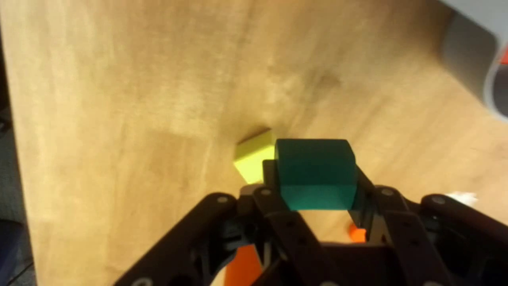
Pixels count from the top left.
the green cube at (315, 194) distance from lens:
14 centimetres
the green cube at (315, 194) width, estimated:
4 centimetres
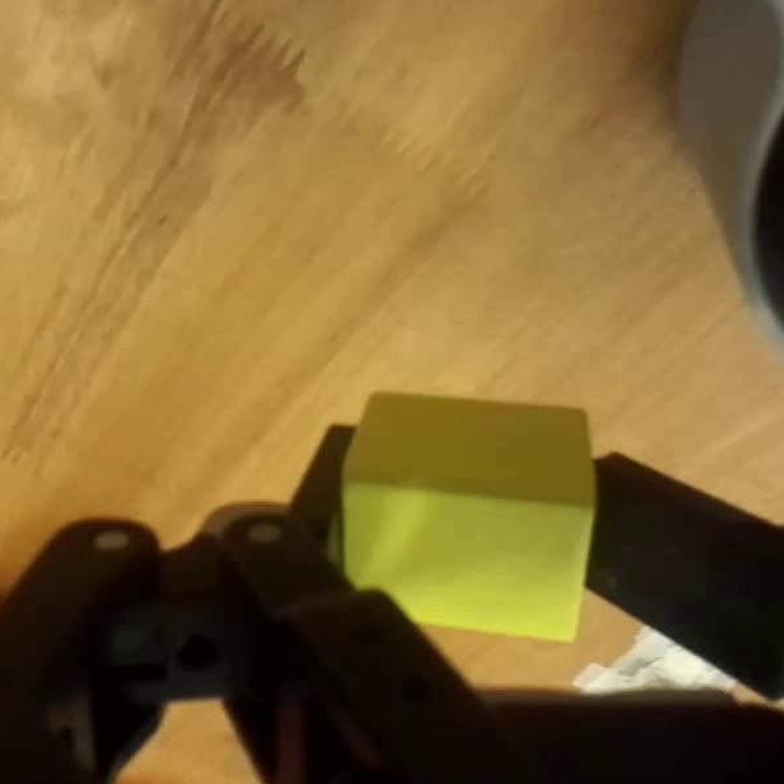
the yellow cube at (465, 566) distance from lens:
14 centimetres
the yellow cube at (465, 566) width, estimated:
3 centimetres
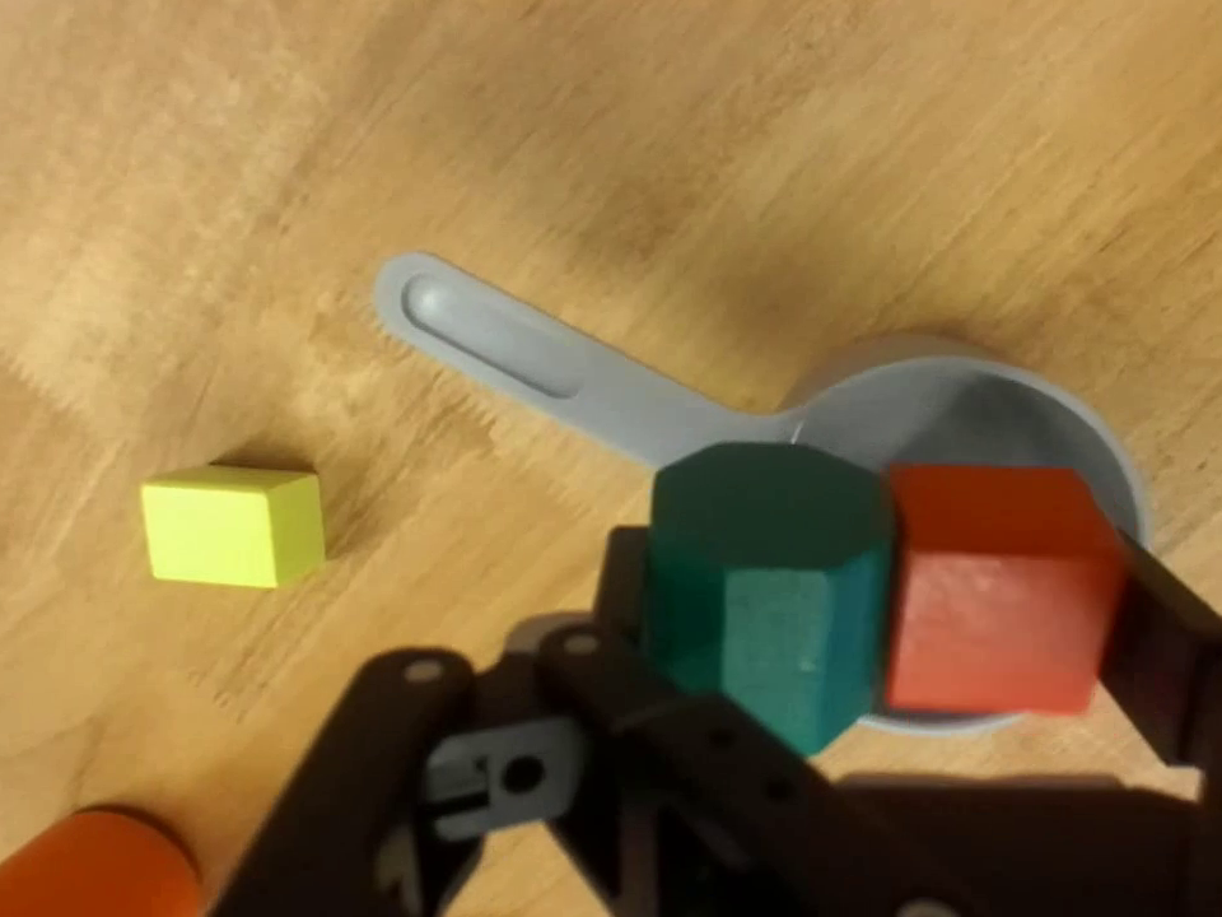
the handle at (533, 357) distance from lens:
19 centimetres
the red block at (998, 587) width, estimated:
3 centimetres
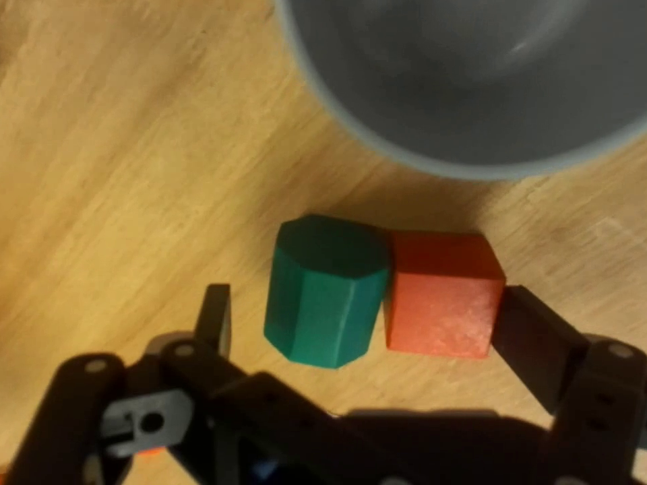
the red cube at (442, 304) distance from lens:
15 centimetres
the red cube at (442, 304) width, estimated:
3 centimetres
